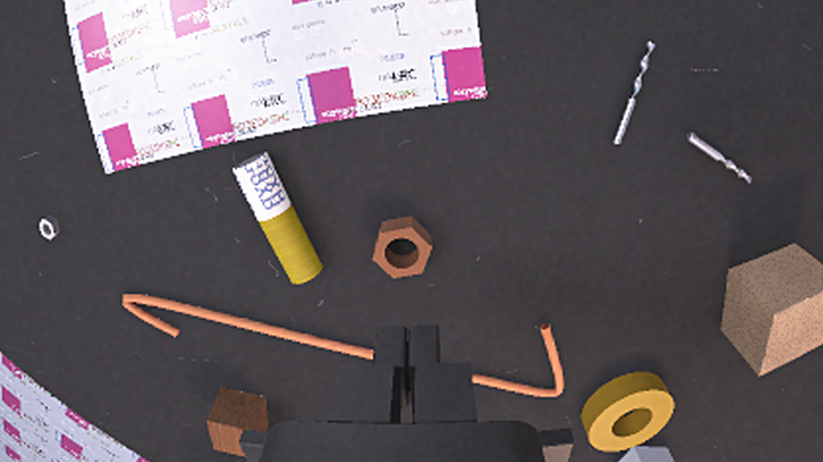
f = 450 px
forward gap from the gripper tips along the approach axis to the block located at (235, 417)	49mm.
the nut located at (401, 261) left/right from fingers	Left: 6mm.
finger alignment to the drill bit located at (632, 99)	Right: 106mm; up: 83mm.
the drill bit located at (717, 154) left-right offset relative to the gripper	Right: 165mm.
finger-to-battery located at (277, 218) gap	89mm.
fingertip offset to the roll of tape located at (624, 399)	Right: 137mm; down: 106mm; forward: 61mm.
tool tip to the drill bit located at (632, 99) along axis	73mm.
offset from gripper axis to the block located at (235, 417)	Left: 117mm; down: 108mm.
